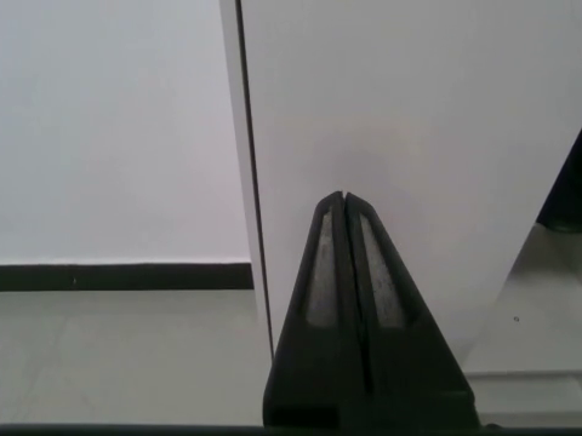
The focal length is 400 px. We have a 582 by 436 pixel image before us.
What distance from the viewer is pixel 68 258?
2.671ft

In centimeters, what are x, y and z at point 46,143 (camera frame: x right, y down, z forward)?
(-38.6, -11.8, 65.1)

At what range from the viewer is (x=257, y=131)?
286 millimetres

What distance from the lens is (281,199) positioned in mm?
326

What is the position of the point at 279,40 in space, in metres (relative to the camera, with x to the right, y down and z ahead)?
(-0.007, -0.109, 0.247)

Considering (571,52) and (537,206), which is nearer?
(571,52)

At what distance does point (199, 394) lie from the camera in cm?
69.4

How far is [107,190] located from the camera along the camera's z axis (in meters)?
0.708

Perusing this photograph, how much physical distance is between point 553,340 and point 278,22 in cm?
61.3

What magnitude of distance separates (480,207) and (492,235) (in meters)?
0.041

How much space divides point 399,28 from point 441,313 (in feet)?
1.033

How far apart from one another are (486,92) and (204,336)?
66.7 cm

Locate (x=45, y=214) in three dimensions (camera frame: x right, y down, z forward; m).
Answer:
(-0.446, -0.005, 0.746)

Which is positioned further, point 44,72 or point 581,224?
point 44,72

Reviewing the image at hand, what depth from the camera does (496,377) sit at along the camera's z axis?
67.5cm

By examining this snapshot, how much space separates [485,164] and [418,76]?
98mm

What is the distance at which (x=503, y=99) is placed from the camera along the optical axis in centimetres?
27.5

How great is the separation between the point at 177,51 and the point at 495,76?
43.0 centimetres

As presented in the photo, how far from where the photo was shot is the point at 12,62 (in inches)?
22.49

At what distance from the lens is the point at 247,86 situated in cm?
26.4

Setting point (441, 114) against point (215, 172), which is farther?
point (215, 172)

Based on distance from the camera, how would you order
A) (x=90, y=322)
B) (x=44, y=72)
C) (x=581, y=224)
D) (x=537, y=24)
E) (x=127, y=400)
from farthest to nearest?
(x=90, y=322), (x=127, y=400), (x=44, y=72), (x=581, y=224), (x=537, y=24)

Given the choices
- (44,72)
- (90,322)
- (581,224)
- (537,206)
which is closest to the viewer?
(537,206)
